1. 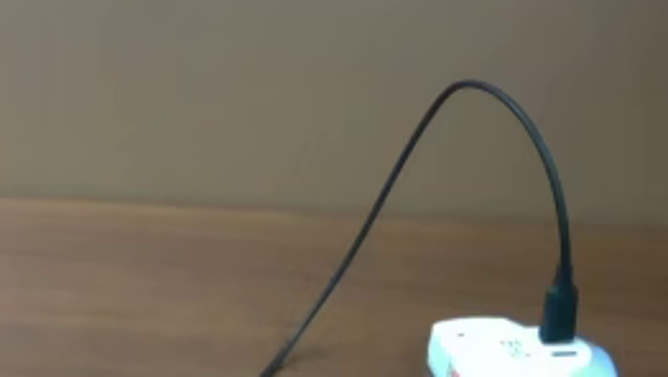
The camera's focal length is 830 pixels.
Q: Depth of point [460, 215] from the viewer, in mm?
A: 654 mm
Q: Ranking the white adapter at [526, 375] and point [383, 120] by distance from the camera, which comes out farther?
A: Point [383, 120]
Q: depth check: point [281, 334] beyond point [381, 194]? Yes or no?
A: No
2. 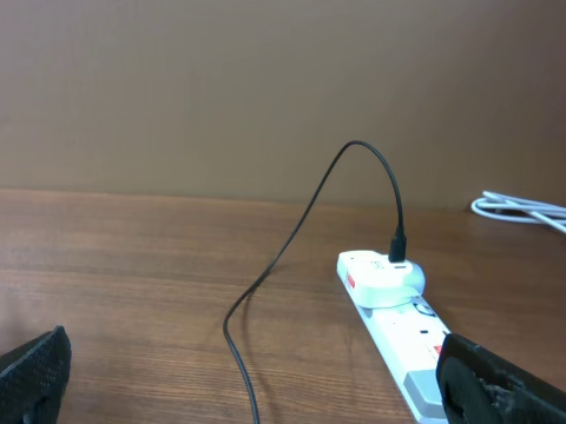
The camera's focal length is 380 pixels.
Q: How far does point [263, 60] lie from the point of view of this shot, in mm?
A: 553 mm
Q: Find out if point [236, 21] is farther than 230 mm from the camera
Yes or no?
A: Yes
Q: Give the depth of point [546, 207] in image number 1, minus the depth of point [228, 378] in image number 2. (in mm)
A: 343 mm
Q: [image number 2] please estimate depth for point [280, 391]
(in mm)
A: 304 mm
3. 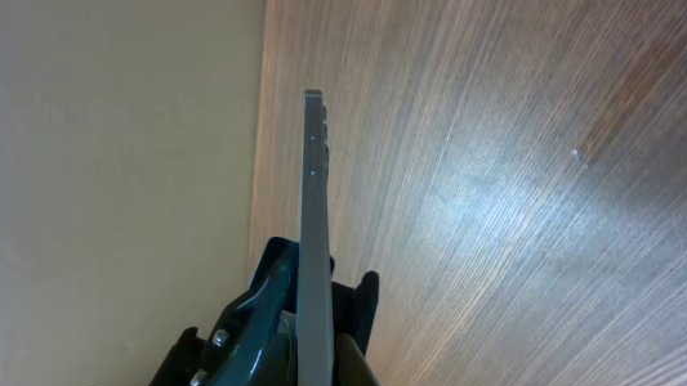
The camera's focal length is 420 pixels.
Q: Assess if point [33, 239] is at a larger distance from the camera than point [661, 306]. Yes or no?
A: Yes
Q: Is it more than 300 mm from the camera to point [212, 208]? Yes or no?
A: Yes
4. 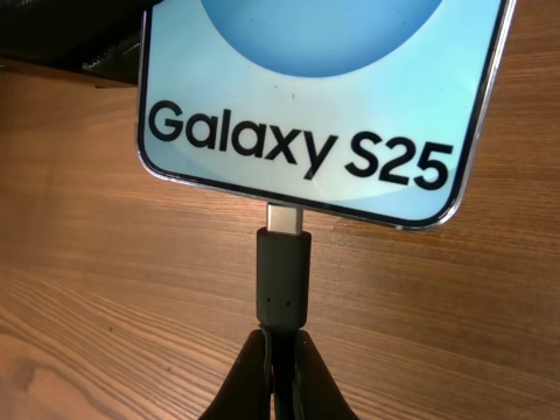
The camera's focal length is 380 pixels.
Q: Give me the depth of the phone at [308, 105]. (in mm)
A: 75 mm
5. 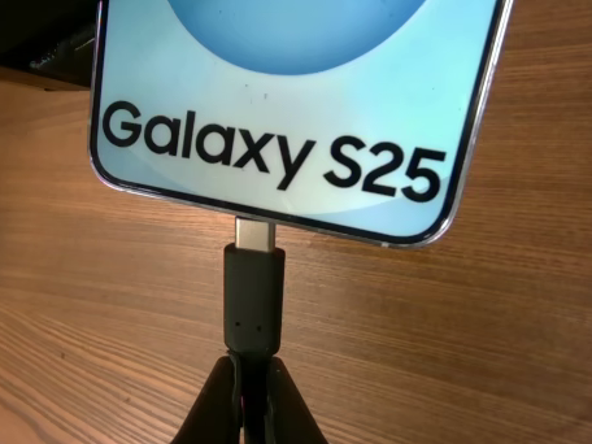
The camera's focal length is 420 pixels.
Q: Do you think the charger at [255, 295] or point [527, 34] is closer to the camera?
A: The charger at [255, 295]
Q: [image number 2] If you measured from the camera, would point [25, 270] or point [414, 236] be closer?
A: Point [25, 270]
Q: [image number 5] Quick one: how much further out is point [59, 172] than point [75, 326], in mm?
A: 65 mm
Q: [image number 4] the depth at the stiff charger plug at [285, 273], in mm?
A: 86 mm
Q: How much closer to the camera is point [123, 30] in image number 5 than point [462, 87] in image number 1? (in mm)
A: 539 mm
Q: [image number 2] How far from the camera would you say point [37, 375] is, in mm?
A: 77 mm
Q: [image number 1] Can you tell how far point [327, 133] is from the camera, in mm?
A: 627 mm
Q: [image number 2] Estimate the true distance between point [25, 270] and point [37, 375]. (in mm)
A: 429 mm
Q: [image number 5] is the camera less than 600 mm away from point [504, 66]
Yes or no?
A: Yes
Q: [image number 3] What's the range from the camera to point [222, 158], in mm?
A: 602 mm
